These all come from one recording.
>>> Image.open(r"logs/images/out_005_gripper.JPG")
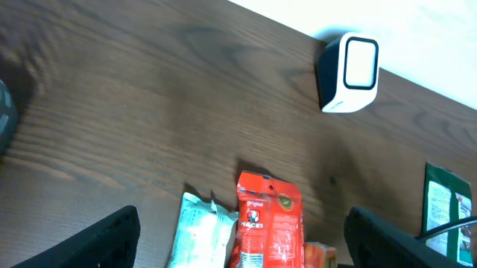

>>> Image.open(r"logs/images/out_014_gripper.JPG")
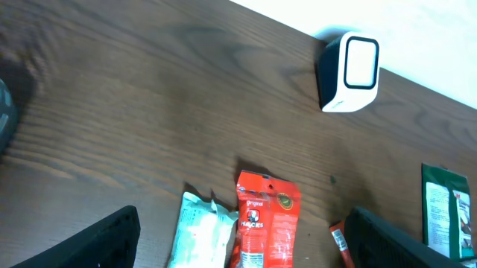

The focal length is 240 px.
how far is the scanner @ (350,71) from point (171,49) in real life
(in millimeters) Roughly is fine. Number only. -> 292
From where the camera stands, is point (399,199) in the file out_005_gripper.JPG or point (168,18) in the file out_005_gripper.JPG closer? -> point (168,18) in the file out_005_gripper.JPG
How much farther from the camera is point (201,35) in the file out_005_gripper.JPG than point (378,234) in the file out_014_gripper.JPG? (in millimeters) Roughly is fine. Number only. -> 326
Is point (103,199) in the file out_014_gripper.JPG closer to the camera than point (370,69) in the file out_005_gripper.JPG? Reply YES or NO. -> YES
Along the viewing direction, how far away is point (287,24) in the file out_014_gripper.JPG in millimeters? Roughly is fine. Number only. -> 468
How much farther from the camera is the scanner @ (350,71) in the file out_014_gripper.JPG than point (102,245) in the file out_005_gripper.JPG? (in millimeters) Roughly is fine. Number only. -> 323
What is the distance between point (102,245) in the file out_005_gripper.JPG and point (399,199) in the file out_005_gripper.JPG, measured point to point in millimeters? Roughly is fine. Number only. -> 543
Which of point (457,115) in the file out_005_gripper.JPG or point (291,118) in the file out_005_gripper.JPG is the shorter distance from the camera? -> point (291,118) in the file out_005_gripper.JPG
